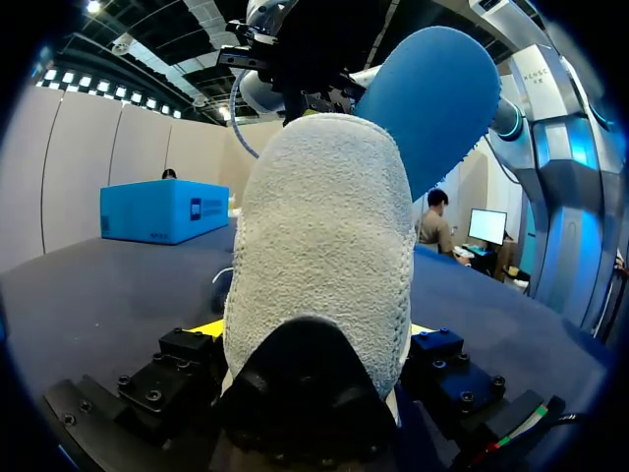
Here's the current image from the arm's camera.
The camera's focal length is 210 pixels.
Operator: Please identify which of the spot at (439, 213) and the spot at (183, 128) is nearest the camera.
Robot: The spot at (439, 213).
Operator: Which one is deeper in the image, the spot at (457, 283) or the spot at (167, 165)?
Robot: The spot at (167, 165).
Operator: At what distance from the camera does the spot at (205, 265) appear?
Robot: Approximately 0.28 m.
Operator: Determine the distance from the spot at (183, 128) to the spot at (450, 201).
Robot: Approximately 3.38 m.
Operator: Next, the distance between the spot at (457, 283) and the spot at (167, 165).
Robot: Approximately 2.72 m.
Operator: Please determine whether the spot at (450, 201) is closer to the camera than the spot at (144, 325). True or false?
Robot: False.
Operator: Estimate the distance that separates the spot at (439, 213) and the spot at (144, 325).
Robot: Approximately 2.01 m.
